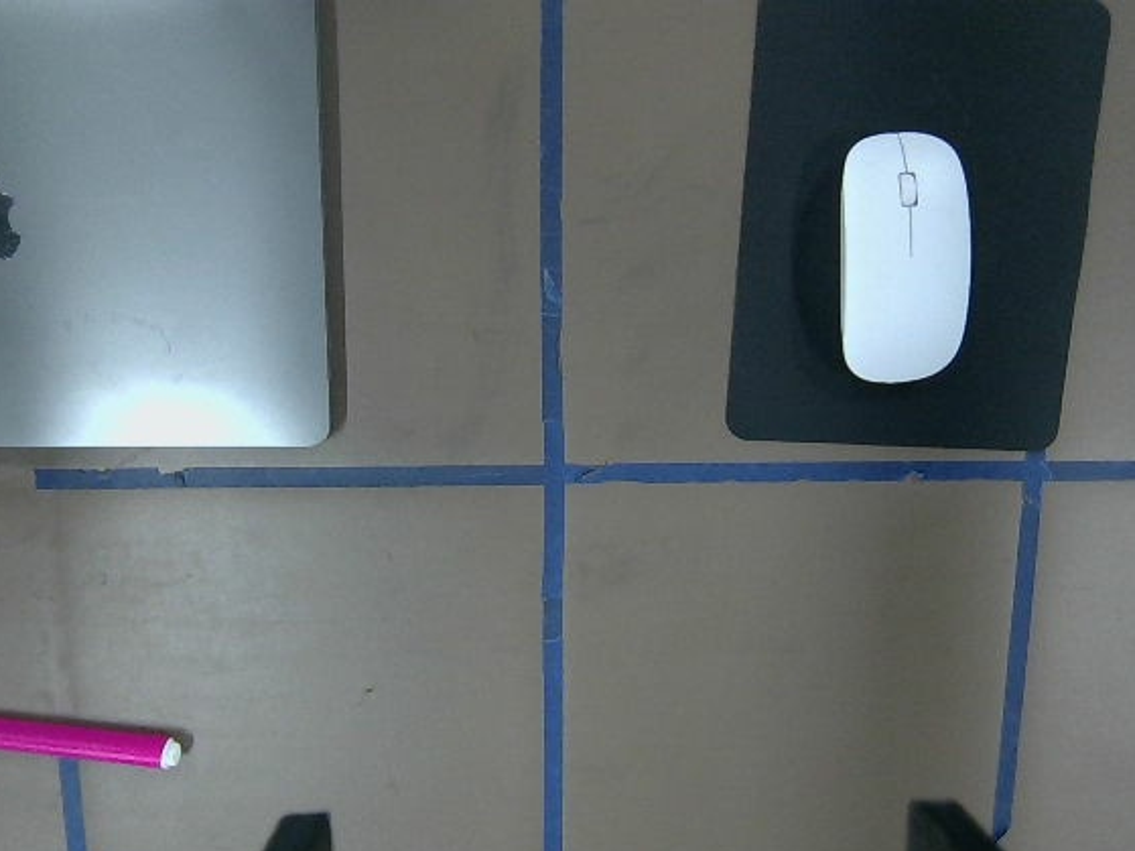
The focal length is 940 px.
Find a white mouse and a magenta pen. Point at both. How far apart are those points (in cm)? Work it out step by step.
White mouse: pixel (908, 248), depth ~ 41.8 cm
Magenta pen: pixel (33, 736), depth ~ 46.5 cm
Difference in the image plane ~ 47.6 cm
Depth difference = 46.5 - 41.8 = 4.7 cm
Straight-line distance = sqrt(difference in the image plane**2 + depth difference**2) = sqrt(47.6**2 + 4.7**2) = 47.8 cm
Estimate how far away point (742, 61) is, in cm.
42.9
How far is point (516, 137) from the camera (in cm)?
43.2
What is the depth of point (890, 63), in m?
0.430
